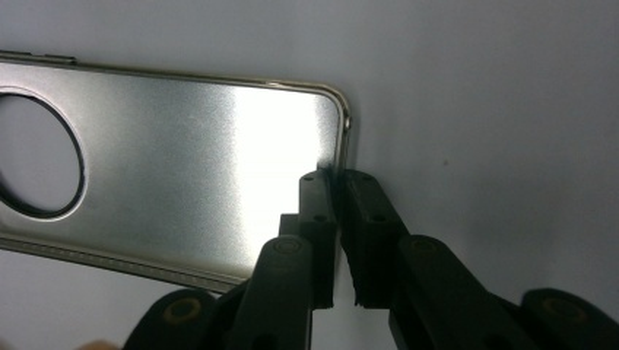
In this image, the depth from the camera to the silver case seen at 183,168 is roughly 122 mm.
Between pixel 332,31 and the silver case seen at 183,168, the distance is 74 mm.
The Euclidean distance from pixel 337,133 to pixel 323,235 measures 45 mm.
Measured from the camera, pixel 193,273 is 124 mm away.
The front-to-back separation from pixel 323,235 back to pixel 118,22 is 41 mm.
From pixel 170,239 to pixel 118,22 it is 84 mm.
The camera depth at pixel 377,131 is 103 mm.
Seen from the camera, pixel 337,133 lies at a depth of 106 mm.
